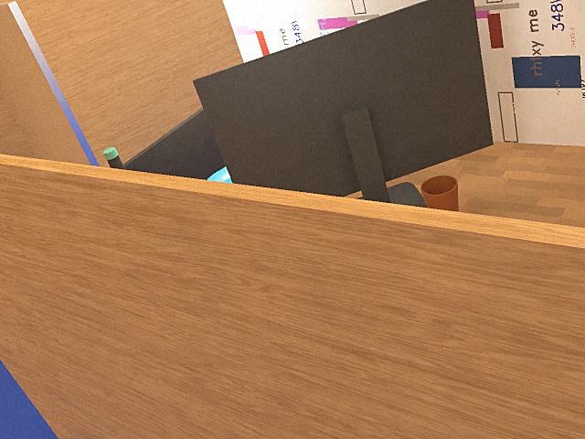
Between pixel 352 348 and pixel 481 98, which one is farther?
pixel 481 98

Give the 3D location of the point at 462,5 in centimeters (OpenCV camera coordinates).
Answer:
(34.7, -43.4, 129.8)

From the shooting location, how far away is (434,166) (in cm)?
161.5

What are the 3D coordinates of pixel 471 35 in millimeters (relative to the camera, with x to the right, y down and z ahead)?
(373, -384, 1332)

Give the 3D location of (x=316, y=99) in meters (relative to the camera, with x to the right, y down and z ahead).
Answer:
(0.051, -0.252, 1.342)

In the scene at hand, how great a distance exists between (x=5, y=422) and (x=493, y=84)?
2.056m

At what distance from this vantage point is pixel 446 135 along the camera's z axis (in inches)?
56.58

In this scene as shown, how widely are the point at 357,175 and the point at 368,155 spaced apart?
0.177 ft

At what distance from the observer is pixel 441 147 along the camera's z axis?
1450 millimetres

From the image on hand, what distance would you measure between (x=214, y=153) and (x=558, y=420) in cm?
170.3

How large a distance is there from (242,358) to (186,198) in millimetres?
228

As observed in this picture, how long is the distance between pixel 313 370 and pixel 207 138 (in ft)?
4.860

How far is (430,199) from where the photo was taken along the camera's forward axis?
132.3 cm

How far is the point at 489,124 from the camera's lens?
1.442 meters

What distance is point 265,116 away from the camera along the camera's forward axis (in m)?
1.342

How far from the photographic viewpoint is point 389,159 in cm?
144.2

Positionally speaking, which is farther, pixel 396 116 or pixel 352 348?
pixel 396 116

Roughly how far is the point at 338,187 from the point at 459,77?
35.5 centimetres

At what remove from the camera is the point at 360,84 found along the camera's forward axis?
1.343m

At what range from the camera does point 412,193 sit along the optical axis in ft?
5.000
